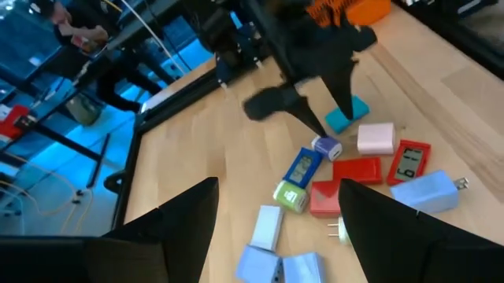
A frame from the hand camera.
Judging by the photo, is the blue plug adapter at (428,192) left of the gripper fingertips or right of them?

Right

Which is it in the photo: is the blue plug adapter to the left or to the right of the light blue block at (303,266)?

Right

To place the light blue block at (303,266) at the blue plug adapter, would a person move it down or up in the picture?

Up

